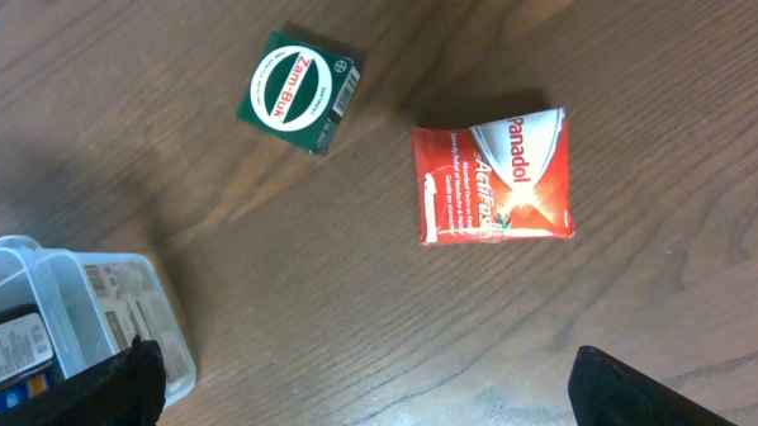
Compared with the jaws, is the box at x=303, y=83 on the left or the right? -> The answer is left.
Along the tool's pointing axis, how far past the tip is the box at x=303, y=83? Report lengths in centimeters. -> 20.3 cm more.
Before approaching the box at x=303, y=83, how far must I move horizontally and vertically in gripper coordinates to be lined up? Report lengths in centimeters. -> It's 4.1 cm to the left and 4.6 cm up in the gripper's frame.
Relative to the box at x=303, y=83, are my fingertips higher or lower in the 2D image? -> The fingertips are lower in the 2D image.
